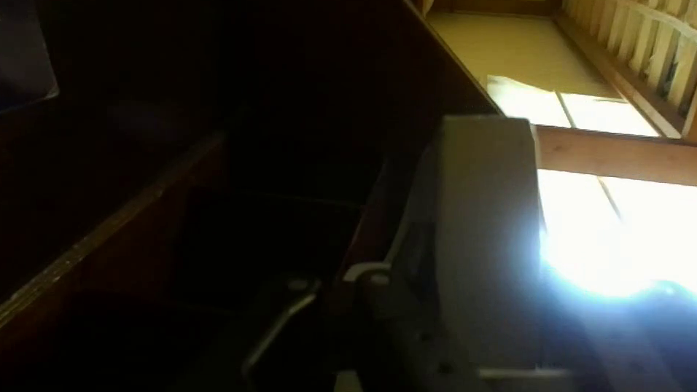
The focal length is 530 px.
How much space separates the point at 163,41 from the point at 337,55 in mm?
138

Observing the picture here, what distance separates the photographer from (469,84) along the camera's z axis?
0.419m

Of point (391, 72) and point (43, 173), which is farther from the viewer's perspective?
point (391, 72)

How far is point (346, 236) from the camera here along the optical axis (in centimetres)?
36.6

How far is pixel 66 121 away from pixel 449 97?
273 millimetres

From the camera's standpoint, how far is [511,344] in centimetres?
12.9

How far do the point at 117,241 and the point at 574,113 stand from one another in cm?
126.0

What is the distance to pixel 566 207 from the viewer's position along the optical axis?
2.946ft

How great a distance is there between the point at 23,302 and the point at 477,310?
231 mm

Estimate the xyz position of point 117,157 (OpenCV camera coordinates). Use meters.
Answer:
(-0.136, -0.023, 0.322)

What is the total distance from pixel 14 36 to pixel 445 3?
2.841 m

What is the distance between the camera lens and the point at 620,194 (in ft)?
3.027

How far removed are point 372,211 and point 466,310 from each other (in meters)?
0.262

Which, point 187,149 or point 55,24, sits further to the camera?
point 187,149

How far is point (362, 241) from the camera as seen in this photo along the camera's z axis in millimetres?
375

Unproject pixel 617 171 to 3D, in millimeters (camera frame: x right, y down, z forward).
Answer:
(468, -42, 910)

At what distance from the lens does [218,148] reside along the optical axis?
17.30 inches

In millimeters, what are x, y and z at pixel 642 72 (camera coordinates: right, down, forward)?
(750, -315, 1329)

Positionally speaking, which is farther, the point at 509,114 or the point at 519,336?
the point at 509,114

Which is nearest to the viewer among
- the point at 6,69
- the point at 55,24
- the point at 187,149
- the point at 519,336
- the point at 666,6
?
the point at 519,336

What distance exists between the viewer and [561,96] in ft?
4.811

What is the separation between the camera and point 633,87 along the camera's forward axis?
1.258 metres

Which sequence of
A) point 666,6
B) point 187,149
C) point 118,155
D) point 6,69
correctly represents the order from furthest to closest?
point 666,6, point 187,149, point 118,155, point 6,69
